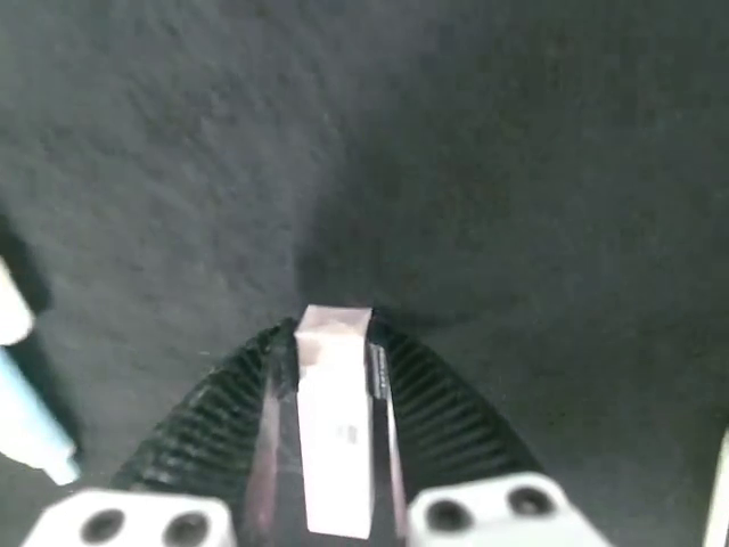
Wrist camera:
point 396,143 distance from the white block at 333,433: 0.07 m.
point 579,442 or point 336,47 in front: Point 336,47.
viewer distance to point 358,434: 0.13 m.
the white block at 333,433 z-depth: 0.13 m.
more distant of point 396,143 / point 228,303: Point 228,303.
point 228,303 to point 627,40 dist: 0.10 m.
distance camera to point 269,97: 0.10 m.
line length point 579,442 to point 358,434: 0.06 m.
